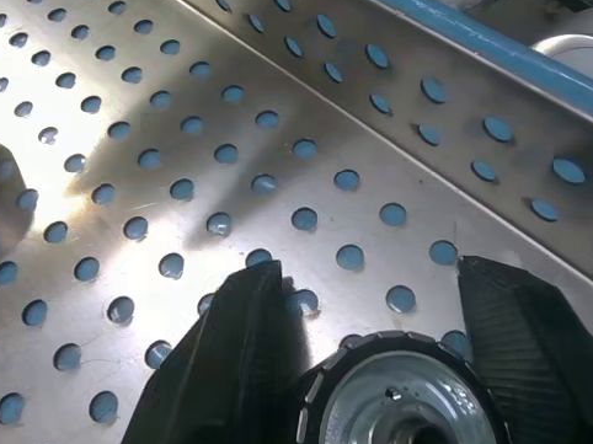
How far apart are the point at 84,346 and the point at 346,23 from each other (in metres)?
0.096

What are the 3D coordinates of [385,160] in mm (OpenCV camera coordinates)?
(24, -16, 128)

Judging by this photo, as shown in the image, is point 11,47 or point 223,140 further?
point 11,47

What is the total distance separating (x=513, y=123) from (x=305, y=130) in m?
0.058

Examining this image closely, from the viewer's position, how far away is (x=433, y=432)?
2.82 inches

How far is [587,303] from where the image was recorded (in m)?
0.106

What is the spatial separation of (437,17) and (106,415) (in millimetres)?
108

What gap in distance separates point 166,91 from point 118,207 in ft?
0.136

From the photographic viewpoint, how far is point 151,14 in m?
0.166

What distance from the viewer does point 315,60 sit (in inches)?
5.10

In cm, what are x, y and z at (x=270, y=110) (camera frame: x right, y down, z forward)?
(-0.7, -3.2, 14.1)

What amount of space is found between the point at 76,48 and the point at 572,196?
155 mm

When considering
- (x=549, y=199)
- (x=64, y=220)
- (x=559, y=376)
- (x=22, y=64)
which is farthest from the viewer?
(x=22, y=64)

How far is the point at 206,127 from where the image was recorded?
0.140 m

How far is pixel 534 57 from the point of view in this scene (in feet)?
0.296

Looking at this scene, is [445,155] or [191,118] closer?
[445,155]

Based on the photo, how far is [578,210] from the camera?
0.096 metres

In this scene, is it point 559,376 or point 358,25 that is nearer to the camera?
point 559,376

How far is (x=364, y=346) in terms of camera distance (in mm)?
83

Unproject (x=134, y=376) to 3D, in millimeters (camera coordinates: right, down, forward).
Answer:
(-35, 34, 106)

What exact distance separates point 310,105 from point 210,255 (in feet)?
0.173

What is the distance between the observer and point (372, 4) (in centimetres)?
10.4

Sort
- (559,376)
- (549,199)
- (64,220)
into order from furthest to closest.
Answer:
1. (64,220)
2. (549,199)
3. (559,376)
